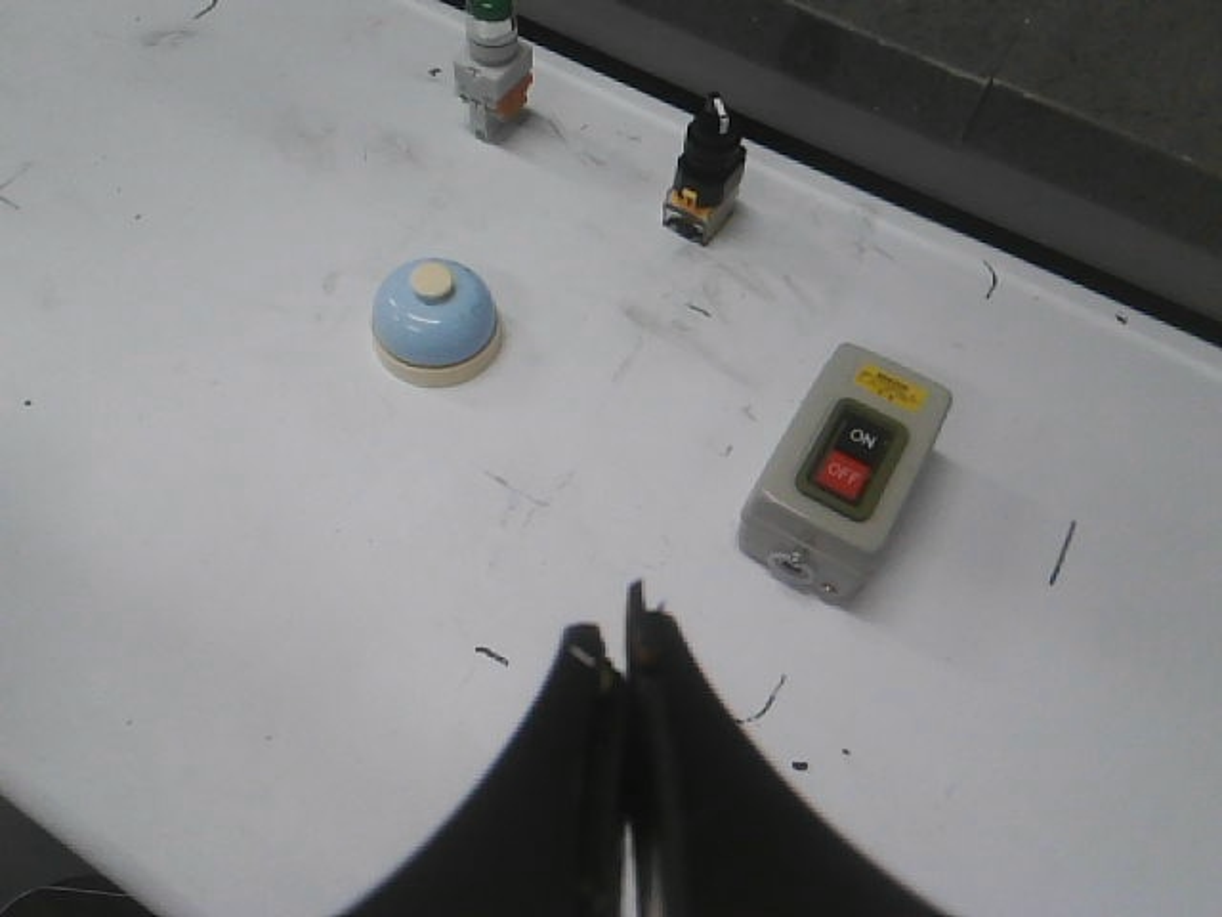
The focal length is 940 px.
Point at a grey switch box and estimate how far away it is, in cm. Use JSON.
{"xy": [829, 495], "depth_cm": 37.5}
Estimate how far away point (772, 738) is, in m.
0.376
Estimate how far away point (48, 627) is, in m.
0.377
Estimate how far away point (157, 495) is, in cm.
41.1
